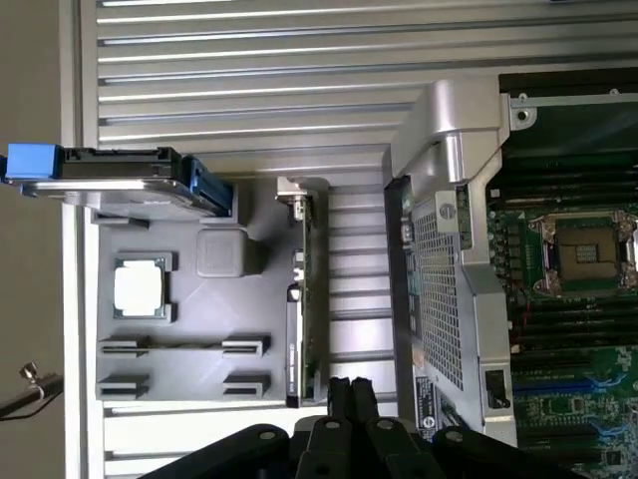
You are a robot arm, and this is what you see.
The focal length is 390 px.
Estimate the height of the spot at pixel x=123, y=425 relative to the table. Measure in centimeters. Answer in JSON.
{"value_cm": 0.0}
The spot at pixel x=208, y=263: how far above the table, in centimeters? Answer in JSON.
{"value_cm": 14.7}
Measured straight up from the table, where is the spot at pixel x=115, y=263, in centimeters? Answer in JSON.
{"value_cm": 1.7}
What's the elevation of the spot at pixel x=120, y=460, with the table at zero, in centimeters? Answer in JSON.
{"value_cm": 0.0}
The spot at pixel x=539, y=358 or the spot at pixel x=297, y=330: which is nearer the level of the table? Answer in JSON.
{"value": "spot at pixel x=539, y=358"}
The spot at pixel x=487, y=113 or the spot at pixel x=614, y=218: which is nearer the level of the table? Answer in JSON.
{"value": "spot at pixel x=614, y=218"}
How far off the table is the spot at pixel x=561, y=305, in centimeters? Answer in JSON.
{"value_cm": 2.2}
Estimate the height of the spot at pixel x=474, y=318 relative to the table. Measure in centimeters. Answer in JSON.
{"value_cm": 17.1}
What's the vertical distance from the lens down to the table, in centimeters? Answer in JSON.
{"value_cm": 37.8}
